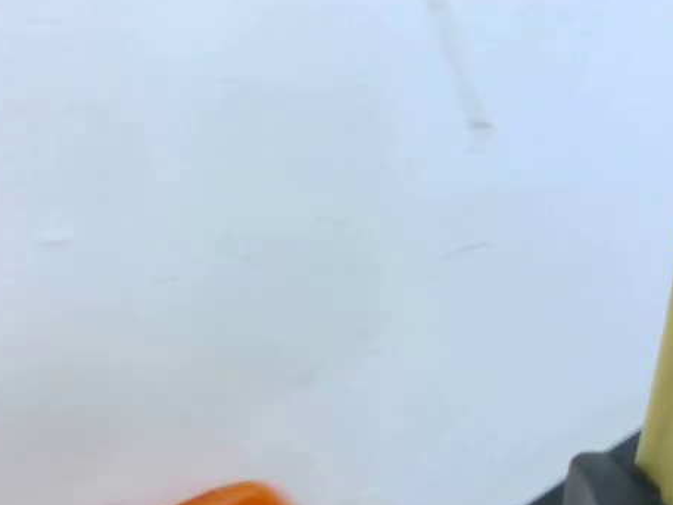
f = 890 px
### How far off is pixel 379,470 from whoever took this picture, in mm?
Approximately 366 mm.

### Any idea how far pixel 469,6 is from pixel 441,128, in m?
Estimated: 0.038 m.

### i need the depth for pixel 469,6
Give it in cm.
Roughly 26.6 cm.

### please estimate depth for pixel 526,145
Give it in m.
Roughly 0.322 m from the viewpoint.

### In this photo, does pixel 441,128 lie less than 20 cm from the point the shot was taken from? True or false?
False.

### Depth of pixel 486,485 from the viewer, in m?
Looks like 0.456 m.

